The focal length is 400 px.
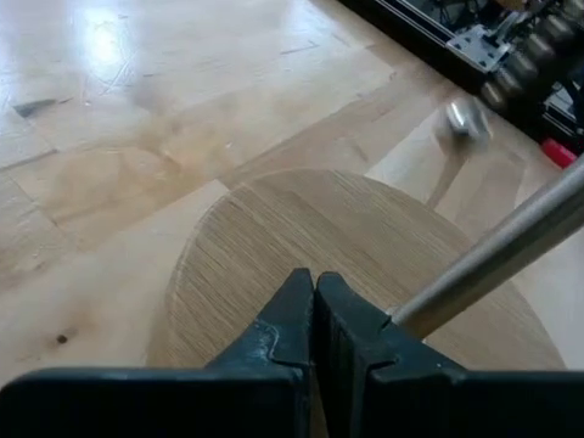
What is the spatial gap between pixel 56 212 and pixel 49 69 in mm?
60

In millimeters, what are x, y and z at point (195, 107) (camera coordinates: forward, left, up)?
(145, 36, 41)

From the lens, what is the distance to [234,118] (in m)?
0.150

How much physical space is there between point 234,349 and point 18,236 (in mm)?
66

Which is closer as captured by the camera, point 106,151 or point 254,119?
point 106,151

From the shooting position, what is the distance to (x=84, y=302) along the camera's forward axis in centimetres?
8.9

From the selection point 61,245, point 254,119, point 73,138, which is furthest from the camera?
point 254,119

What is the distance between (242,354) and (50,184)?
7.7cm

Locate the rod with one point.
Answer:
[528,219]

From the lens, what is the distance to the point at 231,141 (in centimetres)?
14.2

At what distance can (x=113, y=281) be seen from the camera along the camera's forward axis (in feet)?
0.311

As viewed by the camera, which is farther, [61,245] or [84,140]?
[84,140]

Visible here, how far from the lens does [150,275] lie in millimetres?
100

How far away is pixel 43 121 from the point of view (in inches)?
4.53

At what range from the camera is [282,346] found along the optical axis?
0.064 m

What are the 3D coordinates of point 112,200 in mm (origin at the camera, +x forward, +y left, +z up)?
(108, 50, 5)

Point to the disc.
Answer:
(286,231)

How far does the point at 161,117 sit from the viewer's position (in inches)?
5.32
